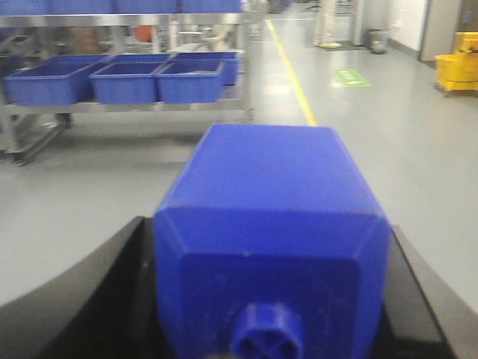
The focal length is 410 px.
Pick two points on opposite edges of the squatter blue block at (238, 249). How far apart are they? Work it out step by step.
True span: about 4.5 cm
Edges: (154, 248), (388, 253)
Span in pixels = sqrt((388 - 154)^2 + (253 - 248)^2) = 234 px
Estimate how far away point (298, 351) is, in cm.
7.2
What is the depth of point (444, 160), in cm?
253.3
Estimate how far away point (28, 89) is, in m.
2.02
